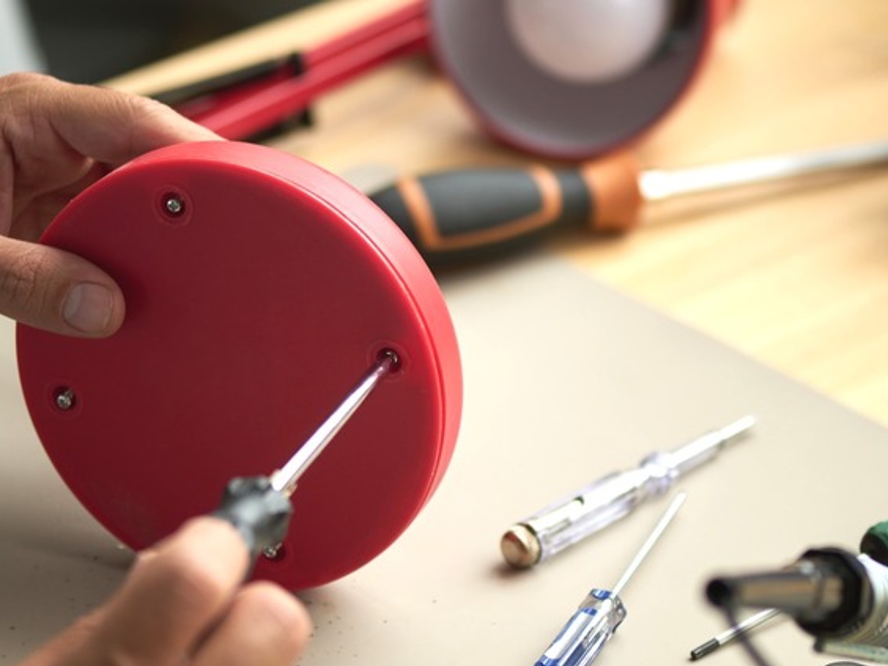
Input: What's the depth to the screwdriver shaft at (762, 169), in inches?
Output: 37.2 in
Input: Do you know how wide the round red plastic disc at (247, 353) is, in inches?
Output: 5.4 in
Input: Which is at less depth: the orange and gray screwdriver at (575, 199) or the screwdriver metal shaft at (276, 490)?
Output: the screwdriver metal shaft
